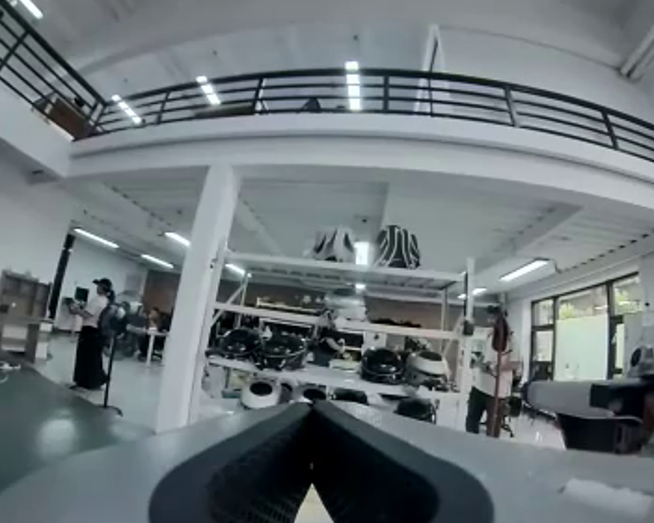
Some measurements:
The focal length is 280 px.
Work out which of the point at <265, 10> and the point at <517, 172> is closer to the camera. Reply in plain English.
The point at <517, 172>, I think.
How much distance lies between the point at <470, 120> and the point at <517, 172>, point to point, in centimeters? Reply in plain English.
Roughly 77 cm.
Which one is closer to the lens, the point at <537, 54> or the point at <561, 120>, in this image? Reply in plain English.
Looks like the point at <561, 120>.
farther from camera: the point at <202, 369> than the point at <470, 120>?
no
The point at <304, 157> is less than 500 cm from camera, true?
yes
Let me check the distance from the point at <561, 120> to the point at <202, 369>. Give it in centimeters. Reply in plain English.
My estimate is 416 cm.
